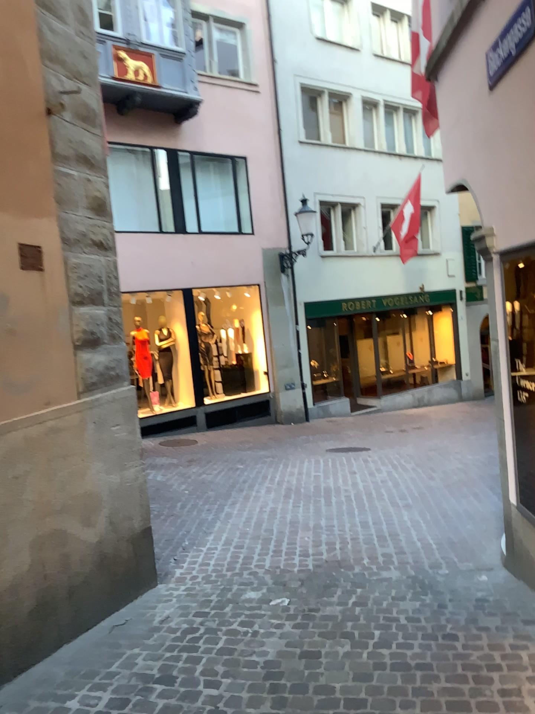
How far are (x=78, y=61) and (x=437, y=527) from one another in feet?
14.0

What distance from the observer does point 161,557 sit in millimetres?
4531

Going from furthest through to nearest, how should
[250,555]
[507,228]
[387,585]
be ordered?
1. [250,555]
2. [387,585]
3. [507,228]

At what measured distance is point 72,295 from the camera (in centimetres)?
346

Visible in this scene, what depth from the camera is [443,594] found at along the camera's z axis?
3531 millimetres

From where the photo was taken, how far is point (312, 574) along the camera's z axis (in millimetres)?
3984

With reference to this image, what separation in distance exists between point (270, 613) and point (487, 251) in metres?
2.53

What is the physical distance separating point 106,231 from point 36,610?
2247 mm

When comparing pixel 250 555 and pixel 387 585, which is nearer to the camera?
pixel 387 585

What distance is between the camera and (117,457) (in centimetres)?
378

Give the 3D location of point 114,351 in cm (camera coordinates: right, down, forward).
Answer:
(-98, 1, 383)

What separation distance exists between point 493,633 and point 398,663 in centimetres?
57

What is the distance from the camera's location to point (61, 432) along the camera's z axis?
3.28 metres

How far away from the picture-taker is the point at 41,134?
323 cm

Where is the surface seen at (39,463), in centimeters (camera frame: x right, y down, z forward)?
(-119, 59, 309)

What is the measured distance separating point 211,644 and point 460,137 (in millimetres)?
3577

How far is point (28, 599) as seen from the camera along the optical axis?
2932 millimetres

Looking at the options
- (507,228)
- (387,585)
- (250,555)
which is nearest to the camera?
(507,228)

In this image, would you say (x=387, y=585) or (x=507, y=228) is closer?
(x=507, y=228)

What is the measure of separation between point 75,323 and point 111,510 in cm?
119

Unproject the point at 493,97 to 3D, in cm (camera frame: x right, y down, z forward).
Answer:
(127, -141, 333)

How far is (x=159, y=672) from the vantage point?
2.84 m
